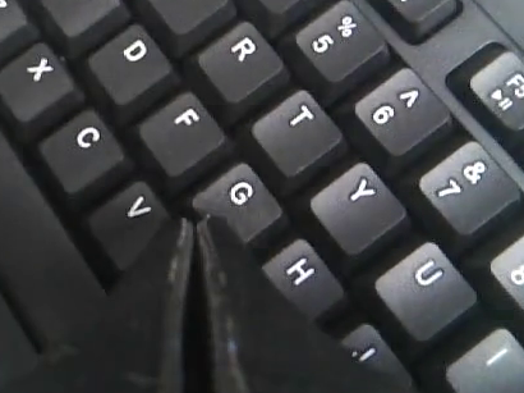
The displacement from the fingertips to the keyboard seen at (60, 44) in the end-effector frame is 2.9 centimetres left, 4.0 centimetres up and 3.6 centimetres forward.
